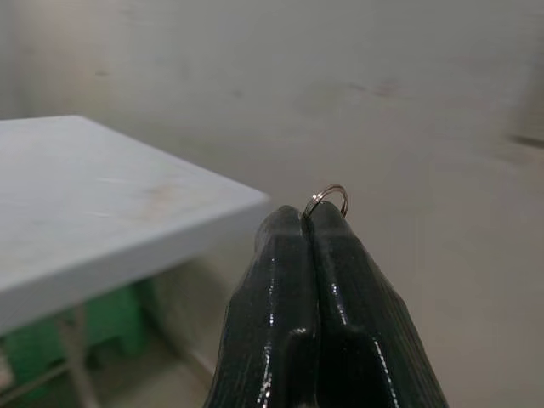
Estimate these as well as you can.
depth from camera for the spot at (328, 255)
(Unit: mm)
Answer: About 70 millimeters
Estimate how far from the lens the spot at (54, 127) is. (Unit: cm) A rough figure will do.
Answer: About 82 centimeters
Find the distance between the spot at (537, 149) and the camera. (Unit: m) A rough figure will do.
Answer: About 0.33 meters
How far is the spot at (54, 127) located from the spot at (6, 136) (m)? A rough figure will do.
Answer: About 0.10 meters
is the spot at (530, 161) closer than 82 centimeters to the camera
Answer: Yep
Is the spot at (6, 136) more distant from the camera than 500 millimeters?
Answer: Yep
